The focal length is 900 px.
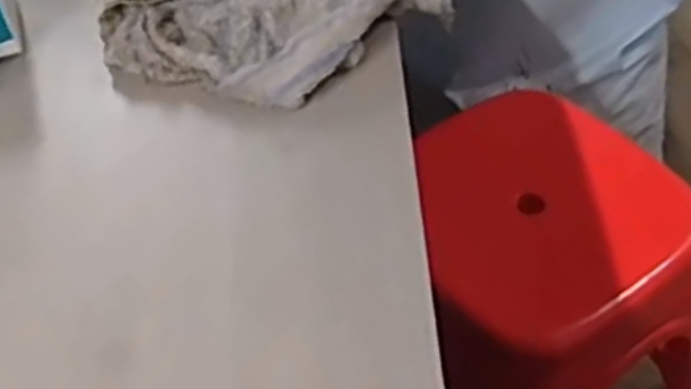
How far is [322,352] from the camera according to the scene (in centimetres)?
45.9

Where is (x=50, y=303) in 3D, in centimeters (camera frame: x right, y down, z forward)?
(-15.8, 5.9, 48.8)

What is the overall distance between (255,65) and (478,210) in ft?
1.13

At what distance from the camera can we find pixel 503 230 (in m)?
0.85

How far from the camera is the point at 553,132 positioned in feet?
3.02

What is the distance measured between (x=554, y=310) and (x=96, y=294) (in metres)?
0.45

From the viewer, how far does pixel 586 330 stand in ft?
2.57

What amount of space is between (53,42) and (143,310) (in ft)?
0.84

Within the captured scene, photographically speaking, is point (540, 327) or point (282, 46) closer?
point (282, 46)

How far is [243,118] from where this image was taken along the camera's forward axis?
0.59 metres

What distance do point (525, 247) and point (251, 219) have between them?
1.299 feet

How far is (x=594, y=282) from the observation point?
2.679 ft

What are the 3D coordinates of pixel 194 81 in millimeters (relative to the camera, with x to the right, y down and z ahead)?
(-102, -77, 611)

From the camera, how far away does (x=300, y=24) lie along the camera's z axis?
0.60m

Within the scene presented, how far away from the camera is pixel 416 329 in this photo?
0.47m

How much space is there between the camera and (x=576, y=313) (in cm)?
79.4

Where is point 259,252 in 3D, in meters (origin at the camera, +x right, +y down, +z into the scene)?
(-0.048, 0.032, 0.500)

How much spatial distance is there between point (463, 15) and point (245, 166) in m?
0.63

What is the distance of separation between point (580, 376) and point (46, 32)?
0.56 meters
